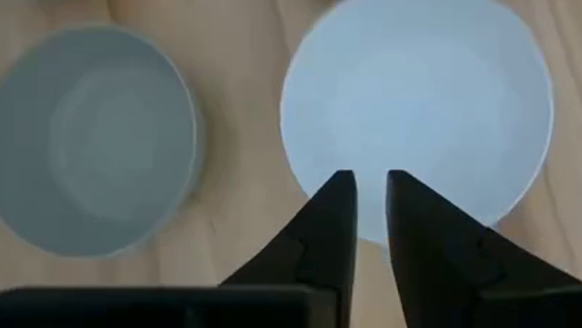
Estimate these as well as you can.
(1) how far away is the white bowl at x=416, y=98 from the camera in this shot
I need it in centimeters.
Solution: 32 cm.
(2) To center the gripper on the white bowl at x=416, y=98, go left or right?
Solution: Right.
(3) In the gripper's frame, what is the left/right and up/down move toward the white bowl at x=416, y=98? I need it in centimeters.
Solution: Right 4 cm, down 5 cm.
